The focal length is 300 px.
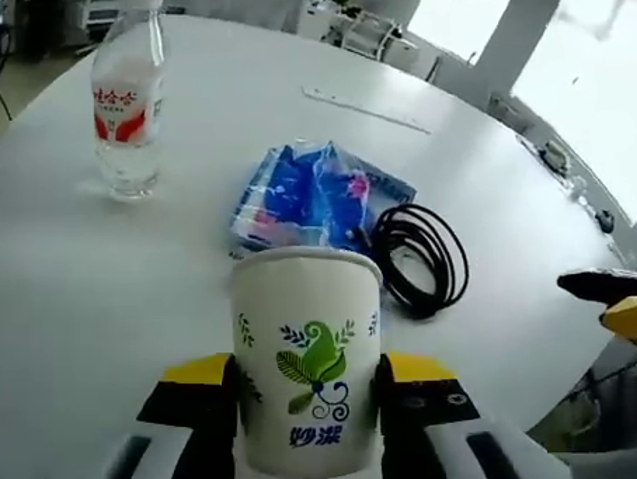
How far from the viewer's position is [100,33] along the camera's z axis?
1.639 m

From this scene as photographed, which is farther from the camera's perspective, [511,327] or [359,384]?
[511,327]

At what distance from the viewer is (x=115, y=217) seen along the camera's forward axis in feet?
0.657

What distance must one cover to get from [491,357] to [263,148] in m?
0.337

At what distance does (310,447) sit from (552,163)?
1789 millimetres

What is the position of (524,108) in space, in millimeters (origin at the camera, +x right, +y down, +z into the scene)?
(1954, -1198, 2102)

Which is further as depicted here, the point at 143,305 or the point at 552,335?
the point at 552,335

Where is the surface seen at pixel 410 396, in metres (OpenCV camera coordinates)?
(0.029, 0.049, 0.081)

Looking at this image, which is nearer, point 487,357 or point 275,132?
point 487,357

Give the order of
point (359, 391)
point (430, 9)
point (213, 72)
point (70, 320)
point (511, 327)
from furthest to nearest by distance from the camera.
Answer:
point (430, 9) → point (213, 72) → point (511, 327) → point (70, 320) → point (359, 391)

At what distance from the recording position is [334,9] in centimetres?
276.6

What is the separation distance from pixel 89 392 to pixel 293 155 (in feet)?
0.886

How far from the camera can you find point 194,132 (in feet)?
1.005

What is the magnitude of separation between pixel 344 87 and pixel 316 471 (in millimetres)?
658

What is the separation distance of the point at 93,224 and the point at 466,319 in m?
0.349

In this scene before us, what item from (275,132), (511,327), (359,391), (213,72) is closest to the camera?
(359,391)

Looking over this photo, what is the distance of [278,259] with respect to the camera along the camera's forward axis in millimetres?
99

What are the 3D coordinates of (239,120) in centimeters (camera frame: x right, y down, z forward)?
(-10.2, -15.4, 35.3)

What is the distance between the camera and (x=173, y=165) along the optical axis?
262 mm

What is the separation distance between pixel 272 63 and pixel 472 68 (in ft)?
10.257

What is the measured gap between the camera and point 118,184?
19.7 cm

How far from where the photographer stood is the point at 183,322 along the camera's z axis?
17.4 cm

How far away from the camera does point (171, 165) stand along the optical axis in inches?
10.26
